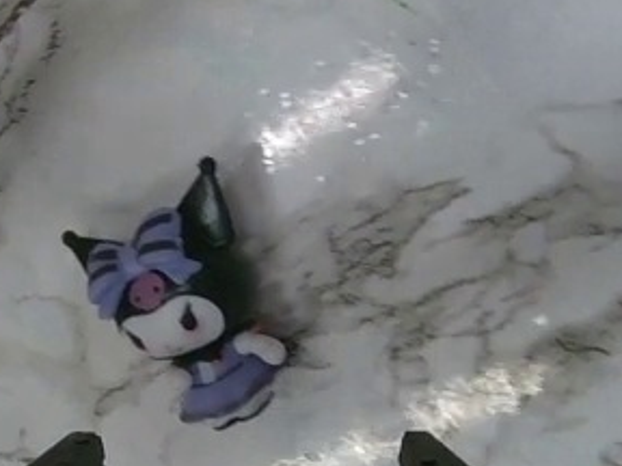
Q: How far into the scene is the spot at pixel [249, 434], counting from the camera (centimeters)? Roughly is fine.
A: I'd say 25 cm.
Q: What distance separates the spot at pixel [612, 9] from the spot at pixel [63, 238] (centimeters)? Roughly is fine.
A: ~15 cm
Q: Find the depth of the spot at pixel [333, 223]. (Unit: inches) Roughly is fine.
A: Roughly 9 in from the viewpoint.
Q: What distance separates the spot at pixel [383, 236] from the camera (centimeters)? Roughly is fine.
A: That's 22 cm.
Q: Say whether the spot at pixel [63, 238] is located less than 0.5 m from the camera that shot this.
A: Yes.
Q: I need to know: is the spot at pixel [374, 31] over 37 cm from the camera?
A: No.
